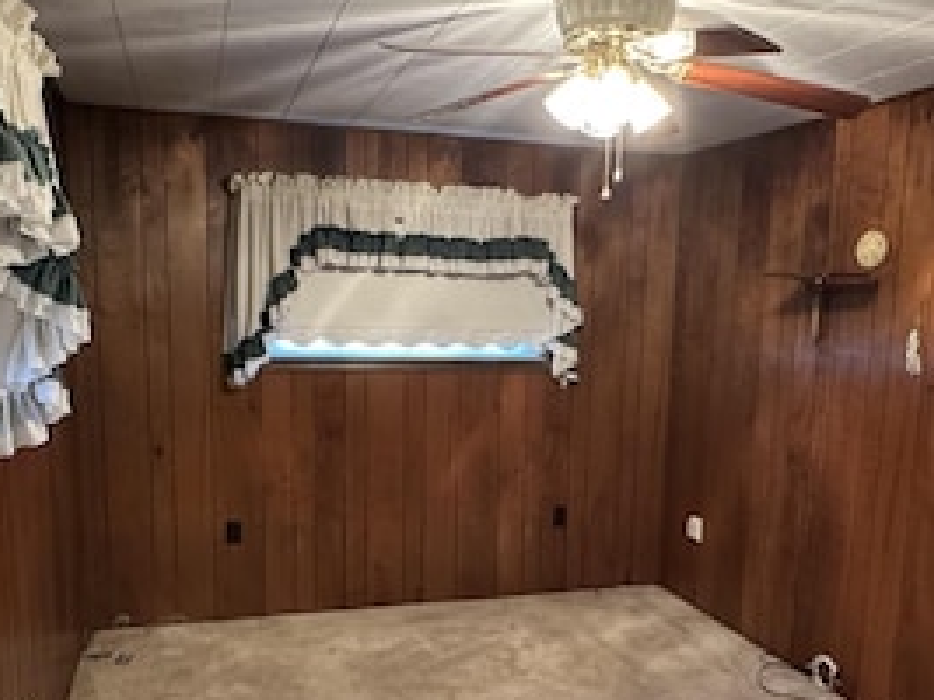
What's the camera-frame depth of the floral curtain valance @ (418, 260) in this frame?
approximately 4325 mm
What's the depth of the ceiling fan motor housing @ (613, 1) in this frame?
approximately 2403 mm
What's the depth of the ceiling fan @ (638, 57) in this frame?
approximately 2540 mm
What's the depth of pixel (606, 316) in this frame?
approximately 4714 mm
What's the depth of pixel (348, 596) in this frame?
approximately 4511 mm
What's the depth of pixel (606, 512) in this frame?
approximately 4863 mm
